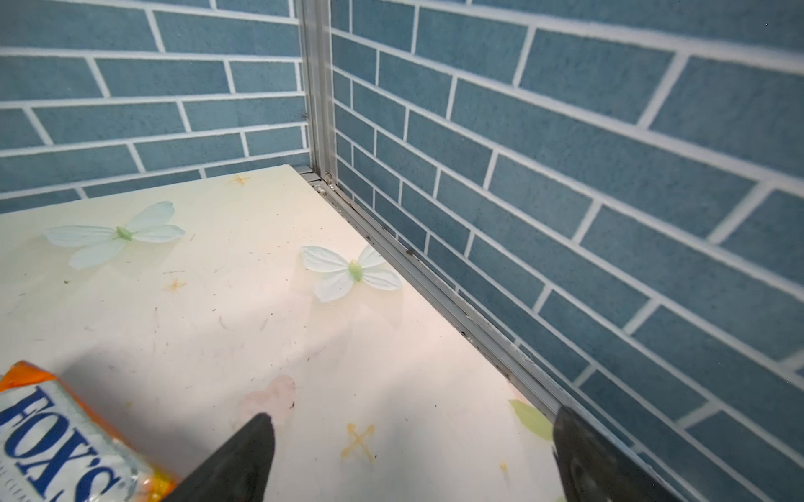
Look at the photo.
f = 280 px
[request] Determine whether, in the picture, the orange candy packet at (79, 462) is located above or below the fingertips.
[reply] below
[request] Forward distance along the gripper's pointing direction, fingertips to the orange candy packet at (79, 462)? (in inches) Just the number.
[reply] 0.7
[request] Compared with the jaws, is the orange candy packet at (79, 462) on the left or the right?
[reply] left
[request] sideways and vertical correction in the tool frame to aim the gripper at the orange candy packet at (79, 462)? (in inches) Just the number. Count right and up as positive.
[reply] -6.0, -1.9
